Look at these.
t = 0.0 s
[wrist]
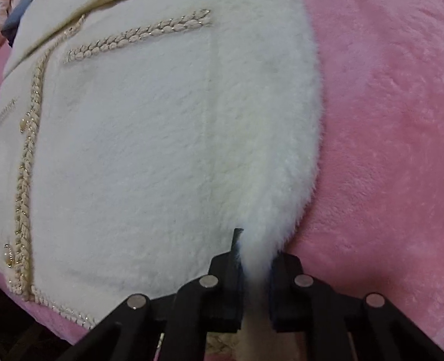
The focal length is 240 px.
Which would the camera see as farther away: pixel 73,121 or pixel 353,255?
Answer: pixel 73,121
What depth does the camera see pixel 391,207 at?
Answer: 9.1cm
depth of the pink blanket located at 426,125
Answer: 9.1cm
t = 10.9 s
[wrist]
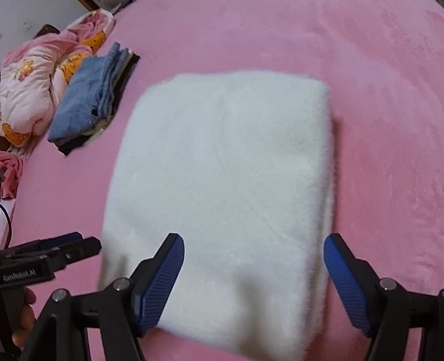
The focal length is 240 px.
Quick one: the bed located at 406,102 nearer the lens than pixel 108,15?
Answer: yes
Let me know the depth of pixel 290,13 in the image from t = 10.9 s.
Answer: 33.6cm
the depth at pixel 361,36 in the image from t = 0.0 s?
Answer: 11.1cm
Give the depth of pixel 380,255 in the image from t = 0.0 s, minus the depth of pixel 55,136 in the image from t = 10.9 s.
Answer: -44.8cm
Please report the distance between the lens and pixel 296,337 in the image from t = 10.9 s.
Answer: 16.3cm
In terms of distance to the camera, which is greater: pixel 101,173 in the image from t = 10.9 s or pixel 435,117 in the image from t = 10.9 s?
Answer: pixel 101,173 in the image from t = 10.9 s
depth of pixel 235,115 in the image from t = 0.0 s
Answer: 11.6cm
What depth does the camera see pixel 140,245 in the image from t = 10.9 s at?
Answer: 26.4cm
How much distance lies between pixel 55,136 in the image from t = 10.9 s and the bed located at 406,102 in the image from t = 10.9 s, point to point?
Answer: 75.8cm
